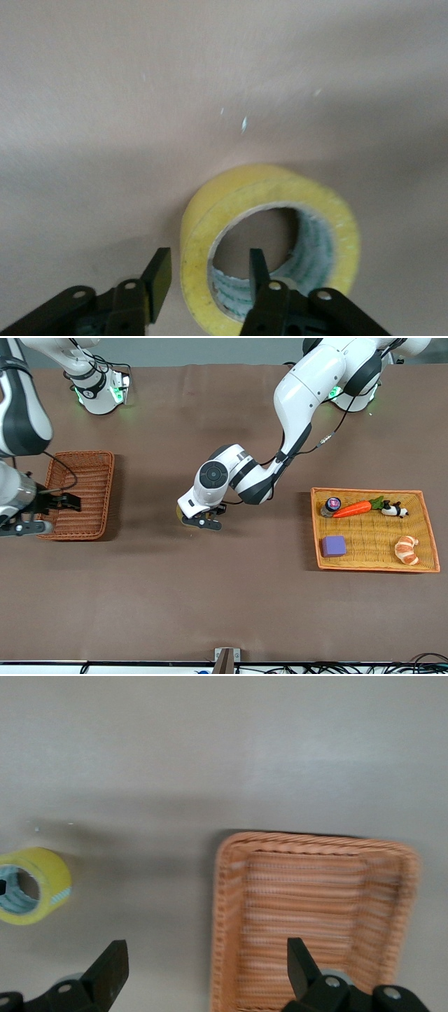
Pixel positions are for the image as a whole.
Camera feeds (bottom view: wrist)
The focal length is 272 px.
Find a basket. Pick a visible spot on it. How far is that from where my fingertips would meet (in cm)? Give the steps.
Where the fingertips would meet: pixel (207, 943), depth: about 16.4 cm
Basket: pixel (315, 915), depth: about 40.2 cm
Ahead = object depth - fingertip depth = 40.2 - 16.4 = 23.8 cm
Right of the fingertips: about 14.4 cm
Down from the fingertips: about 4.4 cm
Total distance = sqrt(ahead^2 + right^2 + down^2) = sqrt(23.8^2 + 14.4^2 + 4.4^2) = 28.2 cm
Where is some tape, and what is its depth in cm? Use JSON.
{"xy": [31, 887], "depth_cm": 41.9}
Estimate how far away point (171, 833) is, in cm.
38.8
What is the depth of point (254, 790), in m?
0.368
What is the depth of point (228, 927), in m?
0.372
